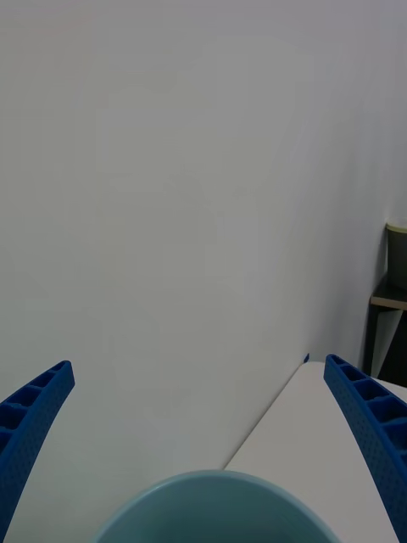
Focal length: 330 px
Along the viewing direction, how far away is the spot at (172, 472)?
39.7 centimetres.
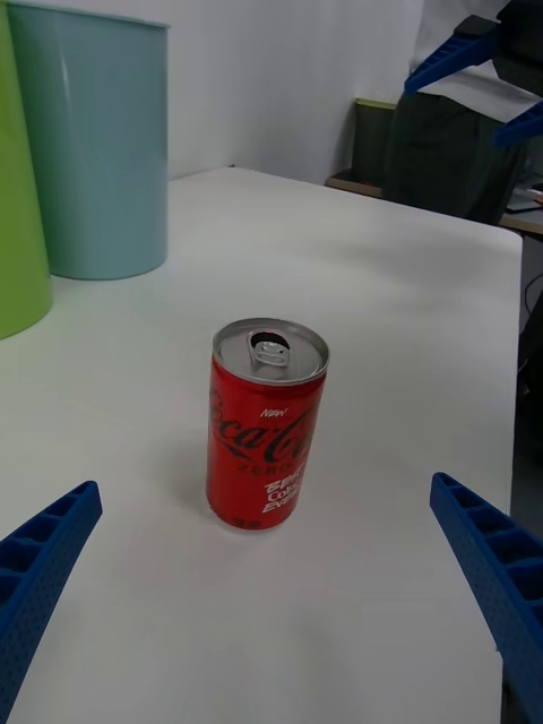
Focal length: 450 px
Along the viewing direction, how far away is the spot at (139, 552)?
21.9 centimetres.
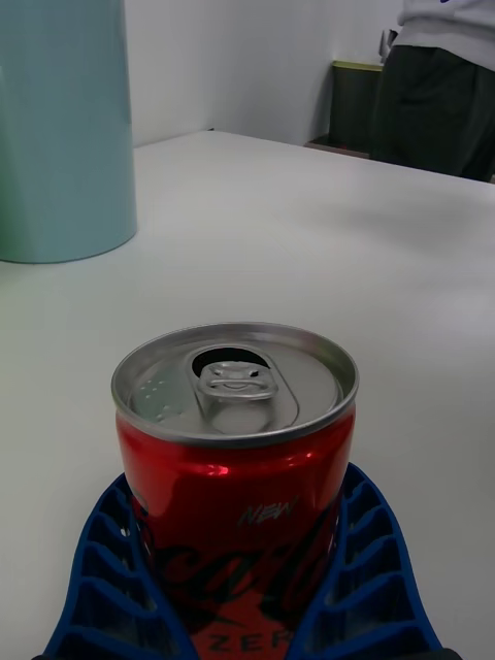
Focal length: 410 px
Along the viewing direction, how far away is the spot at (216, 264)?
35.8 centimetres.
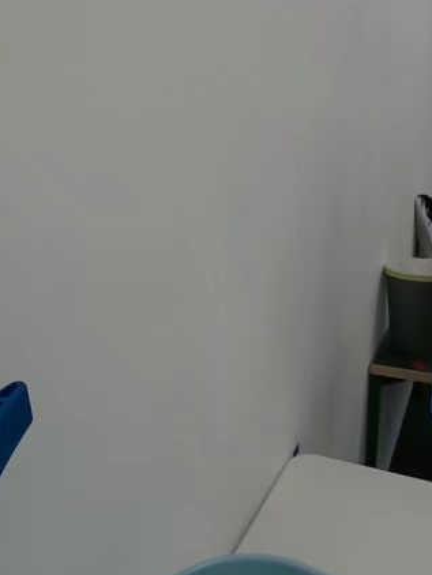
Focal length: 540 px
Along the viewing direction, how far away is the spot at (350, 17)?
95.3 centimetres.
